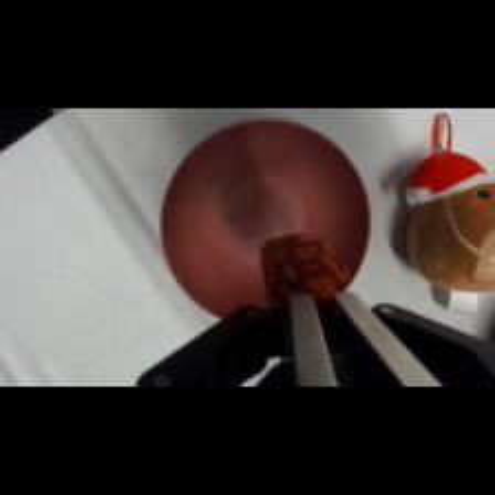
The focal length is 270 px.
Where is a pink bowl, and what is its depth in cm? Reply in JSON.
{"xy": [266, 211], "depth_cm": 27.6}
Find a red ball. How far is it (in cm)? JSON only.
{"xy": [301, 266], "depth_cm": 13.2}
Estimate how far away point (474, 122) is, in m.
0.26
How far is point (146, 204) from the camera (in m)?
0.27
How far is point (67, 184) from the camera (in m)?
0.27
